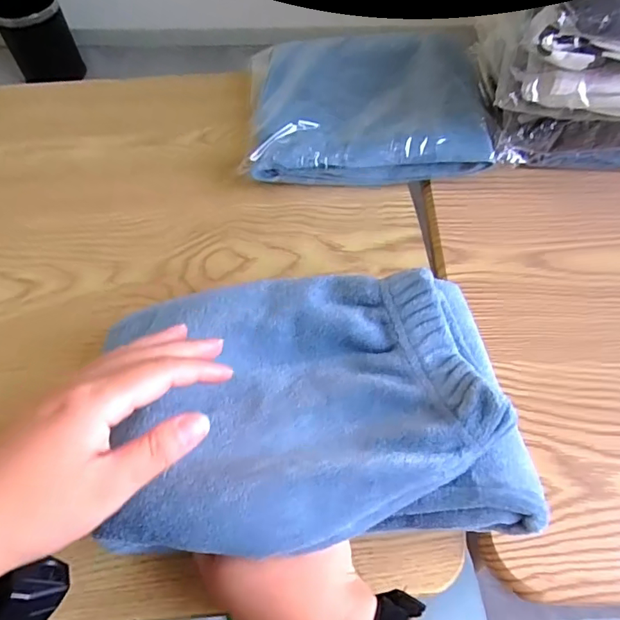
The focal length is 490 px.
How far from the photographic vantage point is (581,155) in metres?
0.49

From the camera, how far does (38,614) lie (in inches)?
9.35

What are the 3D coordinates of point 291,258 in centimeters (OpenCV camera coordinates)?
(-1.8, -4.9, 46.4)

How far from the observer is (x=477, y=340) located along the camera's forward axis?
369mm

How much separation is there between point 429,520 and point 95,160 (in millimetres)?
502

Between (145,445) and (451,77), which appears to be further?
(451,77)

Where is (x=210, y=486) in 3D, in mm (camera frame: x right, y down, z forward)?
(-54, 96, 263)

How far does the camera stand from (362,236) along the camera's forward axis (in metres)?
0.48

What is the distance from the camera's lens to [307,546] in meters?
0.27

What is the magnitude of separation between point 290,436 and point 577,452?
21.9cm

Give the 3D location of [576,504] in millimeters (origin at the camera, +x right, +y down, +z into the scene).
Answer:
(185, 135, 337)

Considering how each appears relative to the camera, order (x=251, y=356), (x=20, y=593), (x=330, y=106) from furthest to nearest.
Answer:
(x=330, y=106), (x=251, y=356), (x=20, y=593)

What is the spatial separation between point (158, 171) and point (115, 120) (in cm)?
10.2

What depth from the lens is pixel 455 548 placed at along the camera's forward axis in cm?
33.2

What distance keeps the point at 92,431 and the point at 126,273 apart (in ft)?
0.91

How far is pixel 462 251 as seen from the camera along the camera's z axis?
1.495 ft

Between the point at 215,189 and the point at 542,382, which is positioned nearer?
the point at 542,382

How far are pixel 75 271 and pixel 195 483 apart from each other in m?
0.29

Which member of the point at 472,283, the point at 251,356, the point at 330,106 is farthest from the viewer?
the point at 330,106

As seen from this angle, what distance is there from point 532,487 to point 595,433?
11.3 centimetres

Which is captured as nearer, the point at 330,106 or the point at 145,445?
the point at 145,445

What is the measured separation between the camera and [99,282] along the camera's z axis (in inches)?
17.96

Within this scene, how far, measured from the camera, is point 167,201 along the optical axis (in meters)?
0.52
